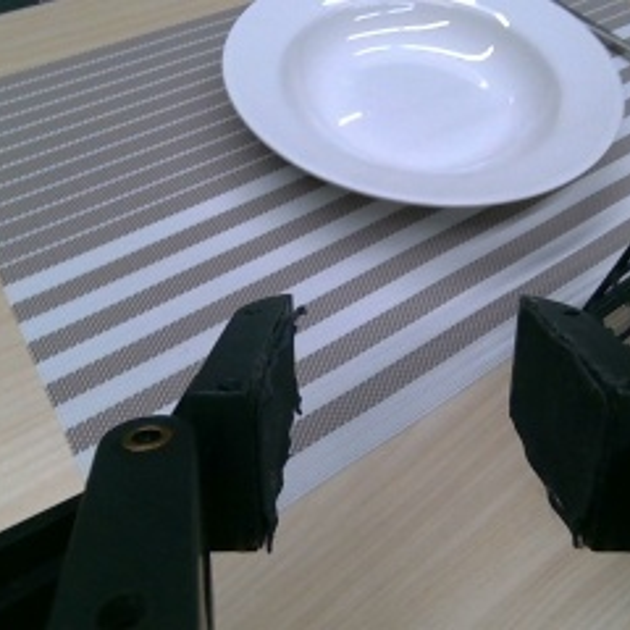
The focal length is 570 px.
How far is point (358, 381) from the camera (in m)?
0.235
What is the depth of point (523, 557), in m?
0.202
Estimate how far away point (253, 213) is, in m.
0.279
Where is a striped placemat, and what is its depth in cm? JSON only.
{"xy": [153, 221], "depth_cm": 27.2}
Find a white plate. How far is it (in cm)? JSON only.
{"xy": [439, 101], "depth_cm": 32.5}
